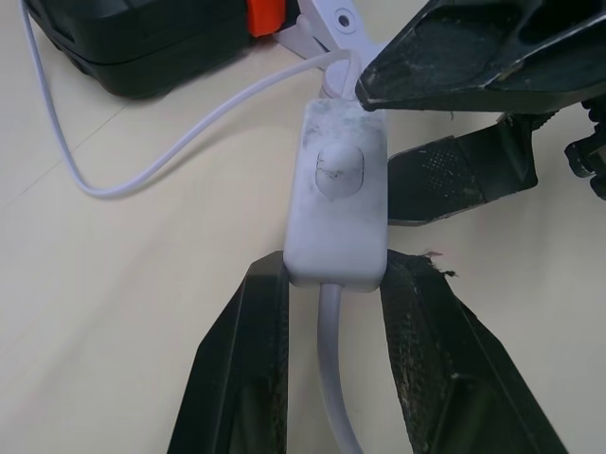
### Please compute the straight-line distance between the spot at 155,185 and the switch near 337,203.
A. 434 mm B. 93 mm C. 155 mm D. 259 mm
C

### Which is the more faraway one, the spot at 455,78 or the switch near 337,203?
A. the spot at 455,78 B. the switch near 337,203
B

### The spot at 92,345 or the spot at 155,185, which one's closer?
A. the spot at 155,185 B. the spot at 92,345
B

### How far is the spot at 122,207 from where the picture was taken?
A. 1414 mm B. 747 mm C. 394 mm D. 208 mm
D

### The spot at 586,30 vs the spot at 241,134: is the first one farther from the camera?
A. Yes B. No
B

